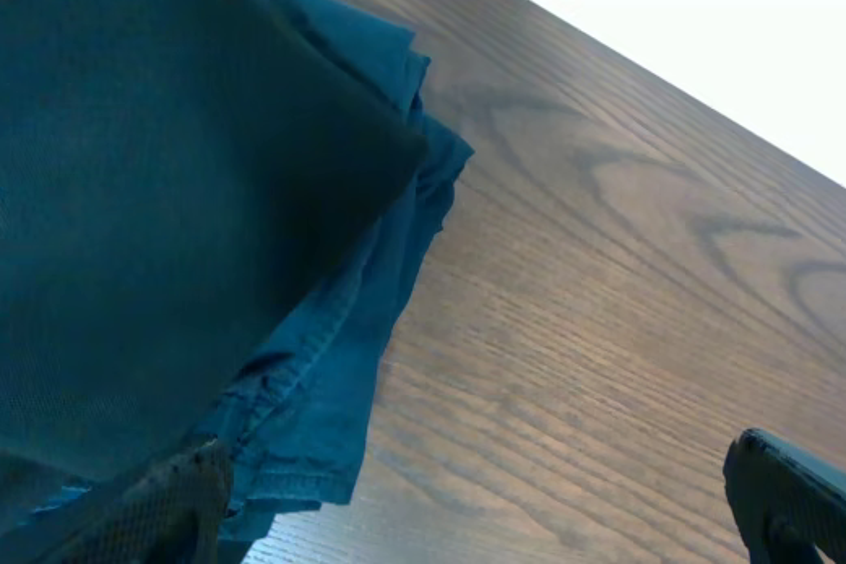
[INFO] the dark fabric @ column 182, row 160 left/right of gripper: left
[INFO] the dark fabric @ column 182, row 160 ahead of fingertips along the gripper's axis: 10.9cm
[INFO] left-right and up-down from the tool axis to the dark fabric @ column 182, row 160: left by 10.3cm, up by 2.7cm
